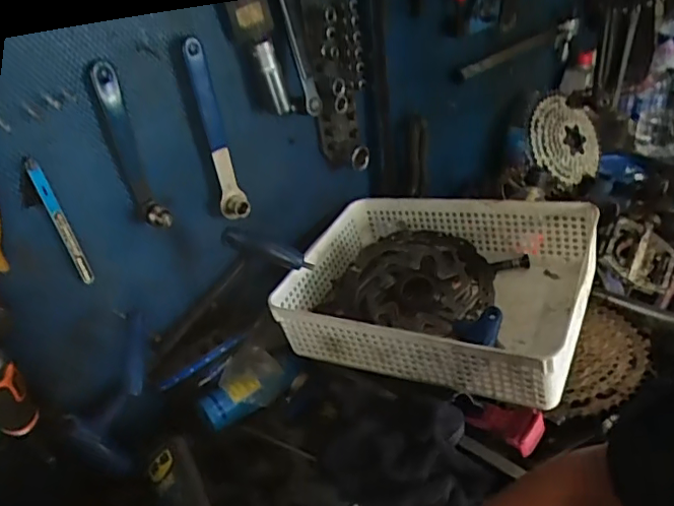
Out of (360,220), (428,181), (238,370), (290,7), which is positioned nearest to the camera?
(290,7)

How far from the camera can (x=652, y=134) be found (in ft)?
3.86

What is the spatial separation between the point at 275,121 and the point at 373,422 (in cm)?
34.5

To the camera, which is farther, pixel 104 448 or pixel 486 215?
pixel 486 215

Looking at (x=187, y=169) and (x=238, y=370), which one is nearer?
(x=187, y=169)

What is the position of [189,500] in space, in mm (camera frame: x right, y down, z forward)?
(-151, 252, 587)

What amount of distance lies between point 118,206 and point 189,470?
286mm

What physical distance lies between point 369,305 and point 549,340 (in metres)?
0.20

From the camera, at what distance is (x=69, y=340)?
0.57 m

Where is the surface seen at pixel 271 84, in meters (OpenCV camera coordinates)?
(-0.071, -0.182, 0.623)

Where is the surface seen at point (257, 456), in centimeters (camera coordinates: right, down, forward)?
(-9.1, 23.3, 65.9)

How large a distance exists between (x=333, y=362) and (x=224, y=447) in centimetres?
15.8

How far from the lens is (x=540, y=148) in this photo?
41.47 inches

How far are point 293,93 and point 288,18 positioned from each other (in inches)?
3.17

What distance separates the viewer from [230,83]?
1.986ft

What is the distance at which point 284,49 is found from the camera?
61.4 cm

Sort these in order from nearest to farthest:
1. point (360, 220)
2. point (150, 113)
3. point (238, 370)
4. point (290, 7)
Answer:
point (150, 113), point (290, 7), point (238, 370), point (360, 220)

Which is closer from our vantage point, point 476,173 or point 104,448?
point 104,448

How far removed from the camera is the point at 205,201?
2.039 feet

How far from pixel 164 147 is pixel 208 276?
0.562 ft

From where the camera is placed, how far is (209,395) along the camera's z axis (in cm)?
68.1

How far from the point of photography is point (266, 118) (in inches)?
25.61

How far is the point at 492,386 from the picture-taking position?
0.56 meters
